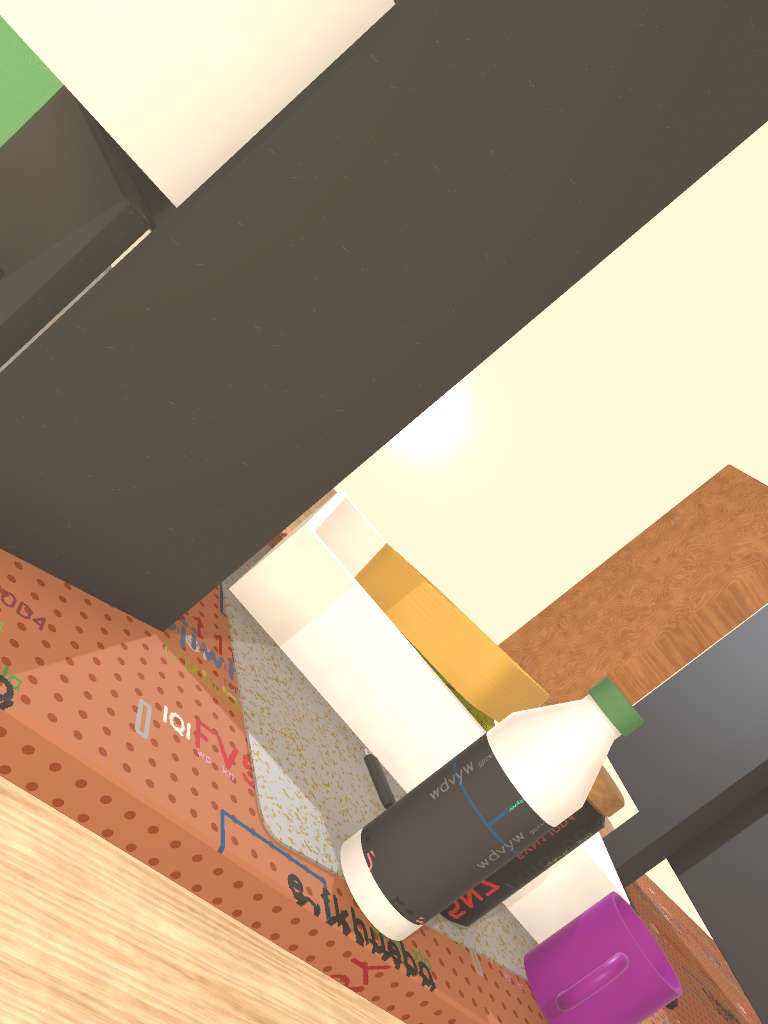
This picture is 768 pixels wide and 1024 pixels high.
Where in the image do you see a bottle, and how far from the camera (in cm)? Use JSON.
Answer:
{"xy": [482, 809], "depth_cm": 38.6}

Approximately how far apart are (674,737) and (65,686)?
864 mm

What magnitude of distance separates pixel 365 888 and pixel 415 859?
32 millimetres

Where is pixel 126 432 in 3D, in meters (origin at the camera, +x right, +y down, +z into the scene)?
(-0.117, -0.036, 0.342)

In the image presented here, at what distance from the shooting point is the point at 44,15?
255 millimetres

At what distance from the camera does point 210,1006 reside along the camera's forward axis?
44.32 inches

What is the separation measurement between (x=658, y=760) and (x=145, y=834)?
808 mm

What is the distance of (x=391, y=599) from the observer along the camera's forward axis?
2.120ft

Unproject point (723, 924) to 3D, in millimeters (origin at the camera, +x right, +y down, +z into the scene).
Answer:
(321, 390, 711)

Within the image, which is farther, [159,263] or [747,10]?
[747,10]

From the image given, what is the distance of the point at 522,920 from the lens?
1.895 ft

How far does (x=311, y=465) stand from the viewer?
15.64 inches

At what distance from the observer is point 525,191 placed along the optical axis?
349mm

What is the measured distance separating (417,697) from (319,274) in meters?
0.336

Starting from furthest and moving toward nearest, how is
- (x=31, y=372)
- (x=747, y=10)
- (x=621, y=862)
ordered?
1. (x=621, y=862)
2. (x=747, y=10)
3. (x=31, y=372)

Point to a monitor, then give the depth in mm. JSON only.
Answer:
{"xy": [710, 801], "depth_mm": 811}

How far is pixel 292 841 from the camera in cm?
38.5

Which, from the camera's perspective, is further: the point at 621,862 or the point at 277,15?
the point at 621,862

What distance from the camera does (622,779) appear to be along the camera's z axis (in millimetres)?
984
